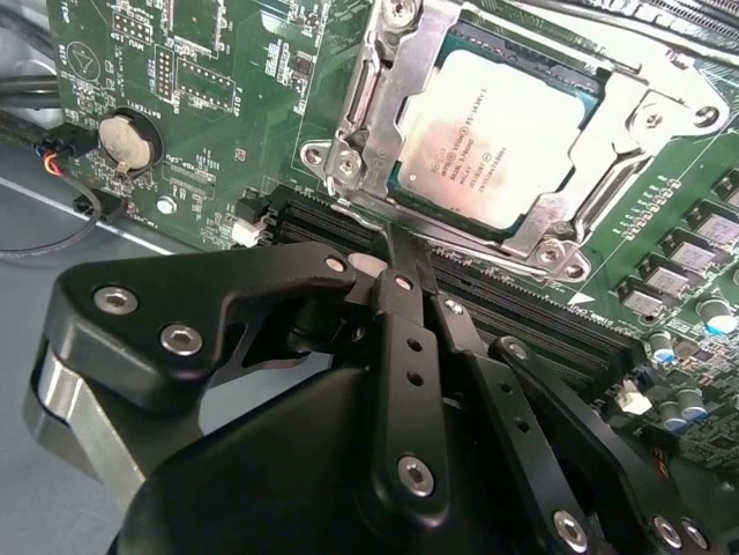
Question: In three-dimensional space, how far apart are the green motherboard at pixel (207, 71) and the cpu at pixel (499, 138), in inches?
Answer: The green motherboard at pixel (207, 71) and the cpu at pixel (499, 138) are 4 in apart.

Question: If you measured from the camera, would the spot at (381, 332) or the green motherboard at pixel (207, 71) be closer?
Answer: The nearer to the camera, of the spot at (381, 332) and the green motherboard at pixel (207, 71), is the spot at (381, 332).

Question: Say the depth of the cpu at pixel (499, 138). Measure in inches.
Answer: The cpu at pixel (499, 138) sits 5 in from the camera.

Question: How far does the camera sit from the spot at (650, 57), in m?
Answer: The spot at (650, 57) lies at roughly 0.11 m from the camera.

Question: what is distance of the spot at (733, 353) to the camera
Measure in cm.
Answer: The distance between the lens and the spot at (733, 353) is 16 cm.

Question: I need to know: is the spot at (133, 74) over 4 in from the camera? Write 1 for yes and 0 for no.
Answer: 1

